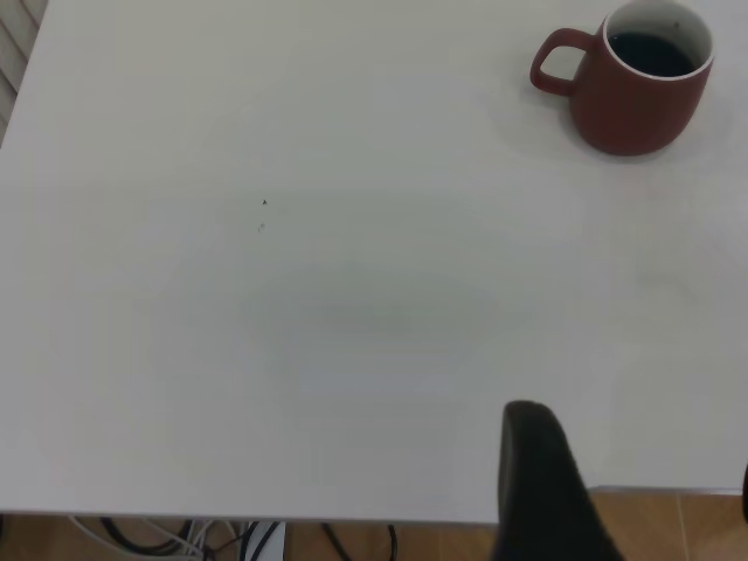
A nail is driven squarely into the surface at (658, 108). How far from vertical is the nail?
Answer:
87°
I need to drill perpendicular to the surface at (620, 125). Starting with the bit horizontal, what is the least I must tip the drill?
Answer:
3°
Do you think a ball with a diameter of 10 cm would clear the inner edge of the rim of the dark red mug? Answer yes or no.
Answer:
no
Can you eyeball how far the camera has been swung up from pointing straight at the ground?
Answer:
25°
